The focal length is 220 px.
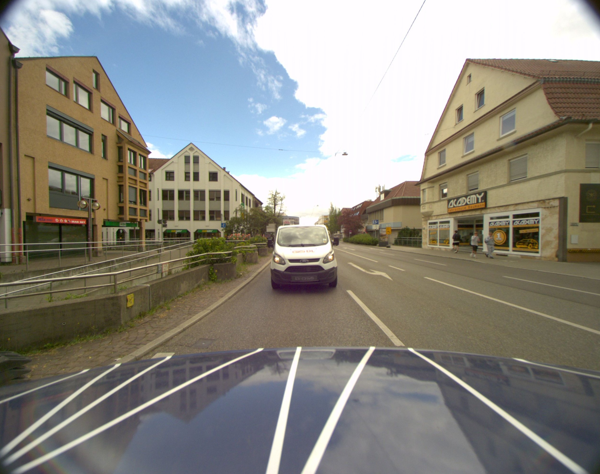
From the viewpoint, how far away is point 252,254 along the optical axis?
11847 millimetres

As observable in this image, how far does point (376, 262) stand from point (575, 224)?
33.1ft

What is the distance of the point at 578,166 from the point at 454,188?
794 centimetres

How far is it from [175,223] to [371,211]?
39.4 m

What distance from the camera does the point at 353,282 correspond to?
7.68m

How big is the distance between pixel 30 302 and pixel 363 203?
7747 cm

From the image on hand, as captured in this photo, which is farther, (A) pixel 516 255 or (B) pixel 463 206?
(B) pixel 463 206

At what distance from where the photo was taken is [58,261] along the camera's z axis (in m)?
14.3

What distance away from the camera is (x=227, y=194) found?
1649 inches

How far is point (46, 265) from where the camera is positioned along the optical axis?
41.5 feet

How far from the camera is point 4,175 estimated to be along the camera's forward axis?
1136cm

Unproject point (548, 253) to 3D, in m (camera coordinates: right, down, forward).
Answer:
(13.53, 0.87, 11.83)

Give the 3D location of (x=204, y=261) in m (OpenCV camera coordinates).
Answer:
(-3.26, 0.85, 7.40)

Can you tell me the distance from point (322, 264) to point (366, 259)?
28.6ft

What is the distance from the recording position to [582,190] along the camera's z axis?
11.2 m

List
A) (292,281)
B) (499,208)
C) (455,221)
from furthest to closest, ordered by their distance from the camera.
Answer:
(455,221), (499,208), (292,281)

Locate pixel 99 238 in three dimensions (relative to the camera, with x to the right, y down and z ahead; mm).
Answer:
(-15510, 143, 16707)

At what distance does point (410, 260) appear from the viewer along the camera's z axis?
46.8 ft

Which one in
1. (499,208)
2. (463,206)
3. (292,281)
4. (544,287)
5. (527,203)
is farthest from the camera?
(463,206)

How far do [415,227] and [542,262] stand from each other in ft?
86.0

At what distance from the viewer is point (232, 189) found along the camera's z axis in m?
36.7

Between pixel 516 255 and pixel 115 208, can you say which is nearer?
pixel 516 255
